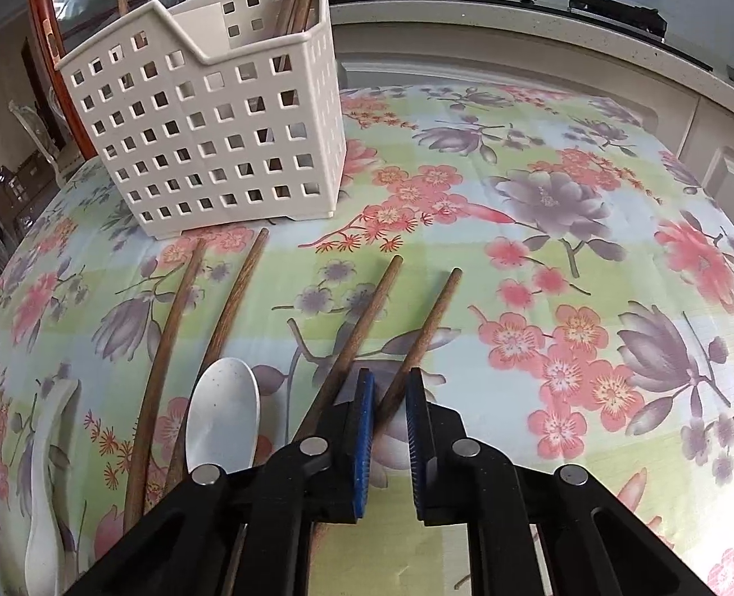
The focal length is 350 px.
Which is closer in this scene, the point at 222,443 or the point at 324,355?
the point at 222,443

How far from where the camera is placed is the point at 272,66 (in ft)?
0.408

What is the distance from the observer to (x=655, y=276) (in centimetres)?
14.8

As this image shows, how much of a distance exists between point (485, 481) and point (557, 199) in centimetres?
19.2

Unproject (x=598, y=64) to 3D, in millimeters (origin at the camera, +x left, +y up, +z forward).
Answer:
(-337, 350, 341)

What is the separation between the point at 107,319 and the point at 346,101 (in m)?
0.301

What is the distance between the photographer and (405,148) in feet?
0.801

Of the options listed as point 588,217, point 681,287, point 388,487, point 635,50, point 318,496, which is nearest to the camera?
point 318,496

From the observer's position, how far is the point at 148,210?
0.189 m

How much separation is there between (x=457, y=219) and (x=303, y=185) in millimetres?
88

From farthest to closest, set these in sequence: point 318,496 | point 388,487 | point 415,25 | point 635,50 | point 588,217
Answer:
point 415,25 → point 635,50 → point 588,217 → point 388,487 → point 318,496

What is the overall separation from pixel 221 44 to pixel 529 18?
43.8cm

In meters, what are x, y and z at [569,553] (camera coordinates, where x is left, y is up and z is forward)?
(-0.038, -0.049, 0.044)

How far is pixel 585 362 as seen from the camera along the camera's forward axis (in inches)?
4.98

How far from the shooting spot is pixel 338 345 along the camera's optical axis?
0.484 ft

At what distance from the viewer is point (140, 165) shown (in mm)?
164

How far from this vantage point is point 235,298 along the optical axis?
16.6 centimetres

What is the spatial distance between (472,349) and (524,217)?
0.315ft

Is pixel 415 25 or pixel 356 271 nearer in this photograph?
pixel 356 271

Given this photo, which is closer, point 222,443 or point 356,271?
point 222,443

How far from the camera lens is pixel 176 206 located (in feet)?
0.618

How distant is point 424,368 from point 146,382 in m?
0.135

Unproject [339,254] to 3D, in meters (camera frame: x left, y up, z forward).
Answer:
(0.014, 0.023, 0.181)
